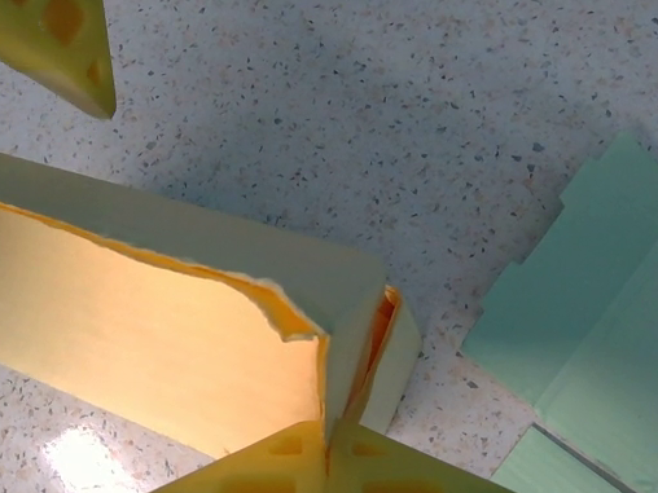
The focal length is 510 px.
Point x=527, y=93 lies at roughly 0.208 meters from the camera.
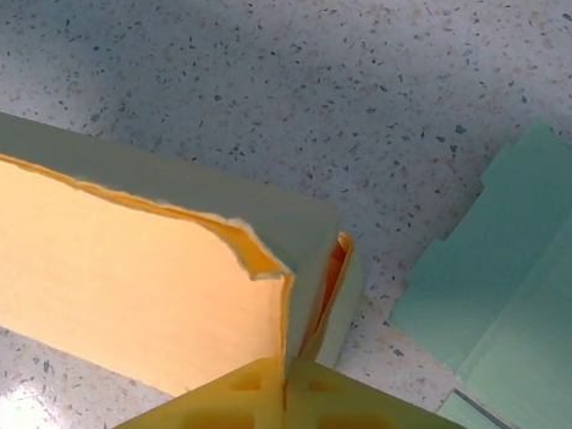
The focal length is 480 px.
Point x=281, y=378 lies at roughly 0.082 meters from the camera.
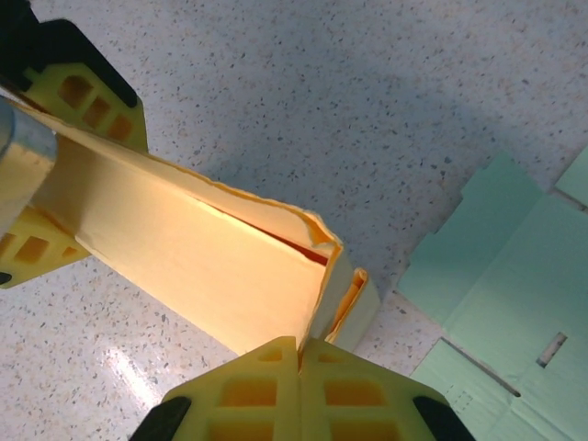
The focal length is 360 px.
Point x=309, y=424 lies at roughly 0.056 meters from the camera.
